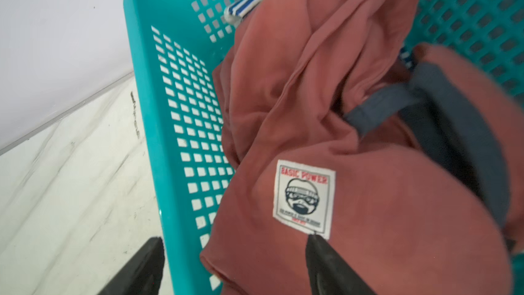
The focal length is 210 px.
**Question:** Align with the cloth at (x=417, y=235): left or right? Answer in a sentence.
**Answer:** To grasp the cloth at (x=417, y=235), the jaws have to slide right.

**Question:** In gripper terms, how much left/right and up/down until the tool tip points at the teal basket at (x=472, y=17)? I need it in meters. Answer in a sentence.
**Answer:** In the plane at right angles to the fingers, the tool must move to align with the teal basket by 0.175 m to the right and 0.088 m up.

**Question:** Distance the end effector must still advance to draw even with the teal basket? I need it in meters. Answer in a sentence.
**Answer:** Ignoring sideways offset, the teal basket is ahead of the fingertips along the tool axis by 0.103 m.

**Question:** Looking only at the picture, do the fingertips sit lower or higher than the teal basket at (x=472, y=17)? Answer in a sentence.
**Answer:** The fingertips are lower in the picture.

